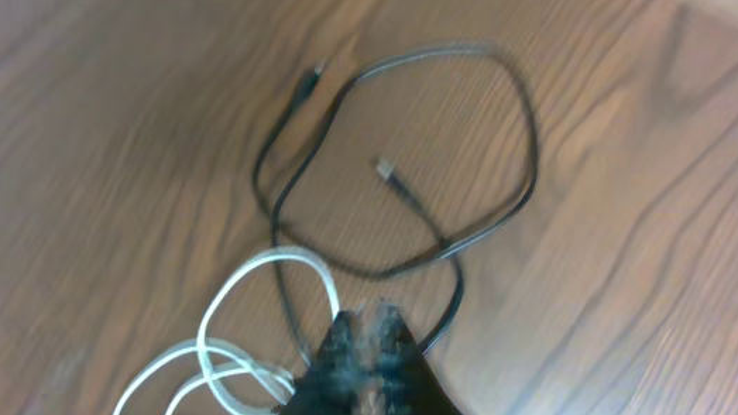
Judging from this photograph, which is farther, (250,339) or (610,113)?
(610,113)

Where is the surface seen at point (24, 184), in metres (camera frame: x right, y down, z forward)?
(-0.265, -0.018, 0.341)

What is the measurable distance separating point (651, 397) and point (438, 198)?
0.186 meters

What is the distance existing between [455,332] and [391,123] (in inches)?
6.09

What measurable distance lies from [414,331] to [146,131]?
0.250m

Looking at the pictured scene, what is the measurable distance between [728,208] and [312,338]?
0.301 metres

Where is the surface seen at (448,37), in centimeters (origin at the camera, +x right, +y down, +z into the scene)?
(6.1, -13.2, 35.4)

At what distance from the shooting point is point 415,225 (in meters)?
0.325

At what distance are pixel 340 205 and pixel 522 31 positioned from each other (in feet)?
0.639

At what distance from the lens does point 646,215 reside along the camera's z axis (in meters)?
0.322

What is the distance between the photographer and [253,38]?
360 millimetres

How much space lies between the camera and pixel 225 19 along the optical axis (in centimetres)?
36.5

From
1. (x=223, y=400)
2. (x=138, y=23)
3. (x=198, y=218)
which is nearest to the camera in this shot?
(x=223, y=400)

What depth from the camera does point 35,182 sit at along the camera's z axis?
341 mm

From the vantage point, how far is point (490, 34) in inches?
13.90

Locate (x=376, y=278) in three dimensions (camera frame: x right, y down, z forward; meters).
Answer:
(0.005, 0.049, 0.319)

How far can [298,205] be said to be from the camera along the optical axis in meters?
0.331

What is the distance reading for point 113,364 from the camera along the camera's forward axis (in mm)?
312

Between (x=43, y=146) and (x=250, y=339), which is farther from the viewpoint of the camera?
(x=43, y=146)

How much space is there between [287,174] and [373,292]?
10.6 centimetres

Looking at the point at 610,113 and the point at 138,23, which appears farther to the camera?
the point at 138,23

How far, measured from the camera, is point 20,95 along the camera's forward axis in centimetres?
35.7

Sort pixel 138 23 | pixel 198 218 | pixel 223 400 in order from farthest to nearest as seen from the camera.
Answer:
pixel 138 23 → pixel 198 218 → pixel 223 400
